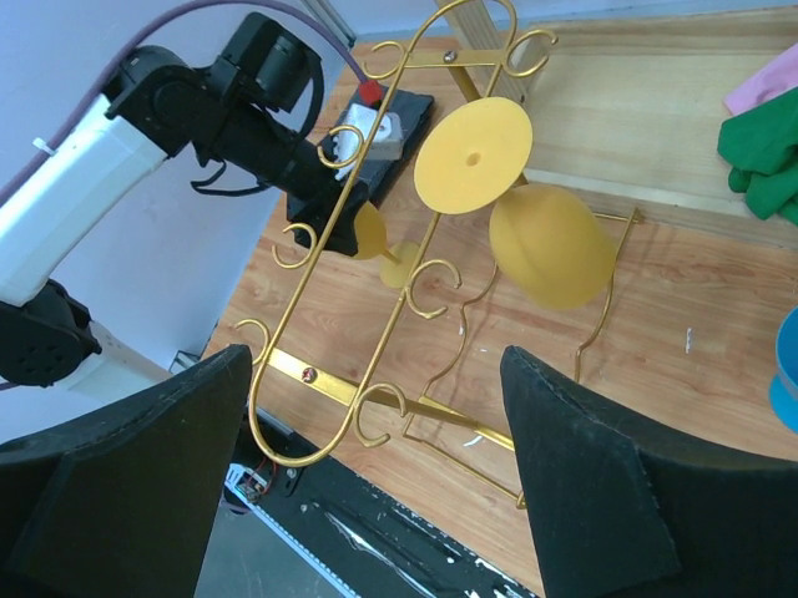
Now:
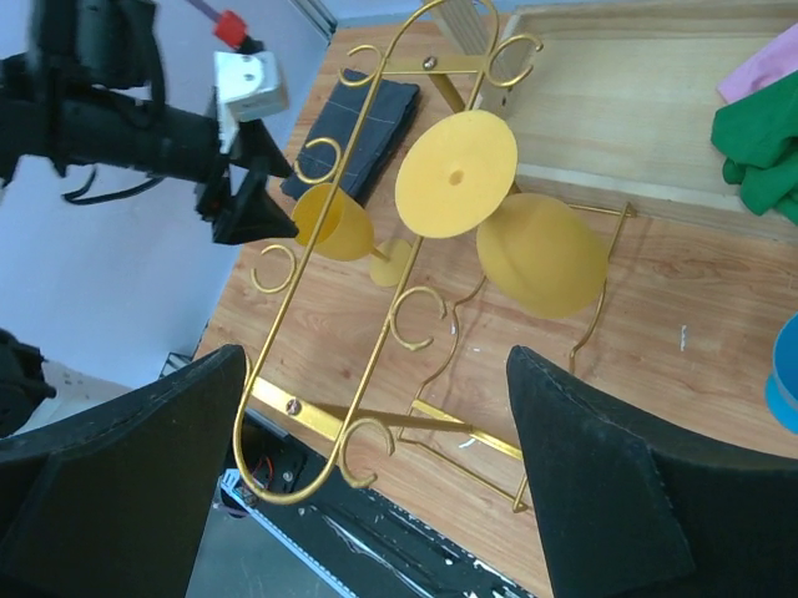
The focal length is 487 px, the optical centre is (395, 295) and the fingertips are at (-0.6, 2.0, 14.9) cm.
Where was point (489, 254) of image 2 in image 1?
[501, 237]
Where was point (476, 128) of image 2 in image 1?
[493, 113]
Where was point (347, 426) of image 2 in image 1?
[361, 391]
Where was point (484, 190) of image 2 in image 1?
[499, 170]
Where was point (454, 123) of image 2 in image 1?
[472, 110]
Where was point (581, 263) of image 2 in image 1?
[590, 252]
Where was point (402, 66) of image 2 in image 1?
[423, 61]
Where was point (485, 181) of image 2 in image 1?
[501, 161]
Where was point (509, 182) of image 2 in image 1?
[522, 162]
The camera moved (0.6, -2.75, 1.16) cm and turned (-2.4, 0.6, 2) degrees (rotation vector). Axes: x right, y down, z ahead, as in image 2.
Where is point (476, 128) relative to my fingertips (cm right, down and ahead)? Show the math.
In image 1: (493, 113)
Lens distortion: small
Without the rotation = (493, 113) rotated by (2.4, -0.6, -2) degrees = (482, 86)
Disparity in y = 86 - 128 = -42 px
Pixels from centre = 86 - 295 = -209 px
Depth = (focal length * move down - pixels from centre * move ahead) / disparity = (487 * (-2.75) - (-209) * 1.16) / (-42) = (-1339.25 - (-242.44)) / (-42) = -1096.81 / (-42) = 26.1 cm
Right of the camera = (x - centre x) * depth / focal length = (476 - 395) * 26.1 / 487 = 4.3 cm
Down from the camera = (y - centre y) * depth / focal length = (128 - 295) * 26.1 / 487 = -9.0 cm
From the fingertips = (right, down, depth) - fingertips = (4.3, -9.0, 26.1) - (-0.6, 2.0, 14.9) = (4.9, -11.0, 11.2) cm
Is that point where the fingertips would close? no
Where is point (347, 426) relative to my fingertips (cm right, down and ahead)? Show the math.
In image 1: (361, 391)
Lens distortion: small
Without the rotation = (361, 391) rotated by (2.4, -0.6, -2) degrees = (359, 371)
Disparity in y = 371 - 426 = -55 px
Pixels from centre = 371 - 295 = 76 px
Depth = (focal length * move down - pixels from centre * move ahead) / disparity = (487 * (-2.75) - 76 * 1.16) / (-55) = (-1339.25 - 88.16) / (-55) = -1427.41 / (-55) = 26.0 cm
Right of the camera = (x - centre x) * depth / focal length = (347 - 395) * 26.0 / 487 = -2.6 cm
Down from the camera = (y - centre y) * depth / focal length = (426 - 295) * 26.0 / 487 = 7.0 cm
From the fingertips = (right, down, depth) - fingertips = (-2.6, 7.0, 26.0) - (-0.6, 2.0, 14.9) = (-2.0, 5.0, 11.1) cm
Is that point where the fingertips would close? no
